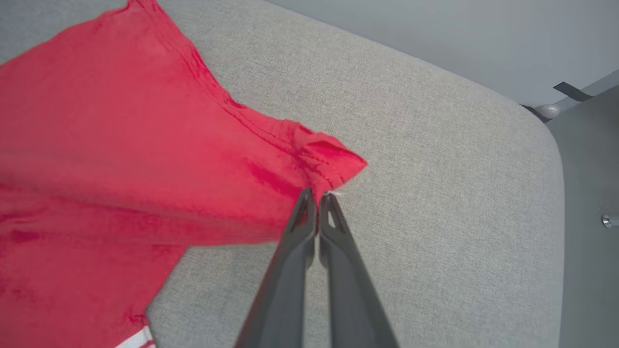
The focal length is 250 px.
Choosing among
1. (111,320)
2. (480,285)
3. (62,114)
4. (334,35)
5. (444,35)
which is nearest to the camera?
(111,320)

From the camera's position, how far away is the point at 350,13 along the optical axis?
0.449 metres

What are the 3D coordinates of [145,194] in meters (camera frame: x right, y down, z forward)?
(-0.126, 0.016, 0.185)

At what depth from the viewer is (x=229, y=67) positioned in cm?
25.0

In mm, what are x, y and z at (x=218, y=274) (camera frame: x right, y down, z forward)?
(-73, 81, 195)

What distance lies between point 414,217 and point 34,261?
1.028ft

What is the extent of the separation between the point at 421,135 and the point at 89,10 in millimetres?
381

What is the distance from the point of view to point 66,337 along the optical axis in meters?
0.161

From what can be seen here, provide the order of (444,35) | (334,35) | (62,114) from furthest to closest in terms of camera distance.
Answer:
(444,35) > (334,35) > (62,114)

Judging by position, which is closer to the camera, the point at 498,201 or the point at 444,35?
the point at 498,201

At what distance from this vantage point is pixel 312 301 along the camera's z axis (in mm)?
200

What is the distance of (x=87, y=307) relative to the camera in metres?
0.169

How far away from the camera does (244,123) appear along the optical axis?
0.723 feet

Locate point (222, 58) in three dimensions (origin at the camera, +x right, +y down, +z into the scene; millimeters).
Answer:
(-91, -120, 252)

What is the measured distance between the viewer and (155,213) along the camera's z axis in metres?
0.189

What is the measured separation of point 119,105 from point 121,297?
6.18 inches

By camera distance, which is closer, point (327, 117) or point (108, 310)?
point (108, 310)

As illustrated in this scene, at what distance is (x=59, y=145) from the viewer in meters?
0.189

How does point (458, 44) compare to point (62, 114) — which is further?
point (458, 44)

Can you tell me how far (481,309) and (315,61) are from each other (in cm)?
30.0

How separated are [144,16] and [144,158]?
0.524 ft

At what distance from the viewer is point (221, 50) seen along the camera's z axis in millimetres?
256

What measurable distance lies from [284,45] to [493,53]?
38.7cm
